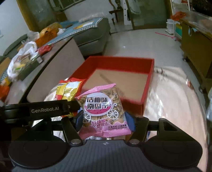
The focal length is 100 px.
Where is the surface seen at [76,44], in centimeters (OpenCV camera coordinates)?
(-24.3, -36.8, 72.7)

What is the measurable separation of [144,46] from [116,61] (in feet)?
2.806

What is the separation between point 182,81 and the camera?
27.7cm

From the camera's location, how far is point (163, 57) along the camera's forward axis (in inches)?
31.54

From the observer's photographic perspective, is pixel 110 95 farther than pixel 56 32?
No

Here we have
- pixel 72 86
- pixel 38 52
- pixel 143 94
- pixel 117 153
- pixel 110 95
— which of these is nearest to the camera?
pixel 117 153

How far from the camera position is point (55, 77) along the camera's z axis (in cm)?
51.1

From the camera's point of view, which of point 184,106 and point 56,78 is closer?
point 184,106

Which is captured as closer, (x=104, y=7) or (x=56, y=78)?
(x=56, y=78)

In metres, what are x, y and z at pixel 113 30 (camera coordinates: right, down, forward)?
(0.162, -1.163, 1.710)

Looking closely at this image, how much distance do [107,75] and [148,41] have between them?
3.331 ft

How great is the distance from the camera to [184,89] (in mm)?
256

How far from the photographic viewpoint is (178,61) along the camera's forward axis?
70.8 cm

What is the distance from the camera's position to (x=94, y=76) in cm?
43.2

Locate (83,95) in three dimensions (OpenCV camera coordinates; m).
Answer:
(-0.032, 0.009, 0.142)

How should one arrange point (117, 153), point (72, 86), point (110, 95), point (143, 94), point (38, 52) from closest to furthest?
point (117, 153) < point (110, 95) < point (72, 86) < point (143, 94) < point (38, 52)

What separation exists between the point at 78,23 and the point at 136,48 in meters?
0.866

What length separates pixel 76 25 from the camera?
1.032 m

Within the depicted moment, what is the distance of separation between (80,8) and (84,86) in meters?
3.161

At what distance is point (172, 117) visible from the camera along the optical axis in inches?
8.68

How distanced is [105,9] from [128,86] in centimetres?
295.6

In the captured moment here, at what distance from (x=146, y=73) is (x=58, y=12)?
3269mm

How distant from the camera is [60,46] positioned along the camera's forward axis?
1.817ft
